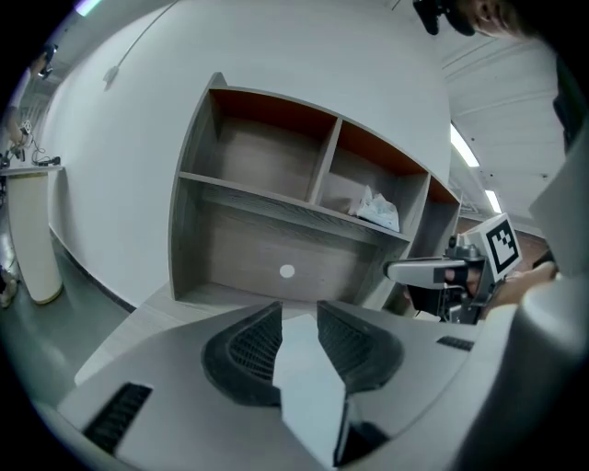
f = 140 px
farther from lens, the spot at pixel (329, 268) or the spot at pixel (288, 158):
spot at pixel (329, 268)
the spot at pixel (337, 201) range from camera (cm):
42
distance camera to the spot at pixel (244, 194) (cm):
37
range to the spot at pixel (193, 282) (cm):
39
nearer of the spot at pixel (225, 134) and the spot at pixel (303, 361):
spot at pixel (303, 361)
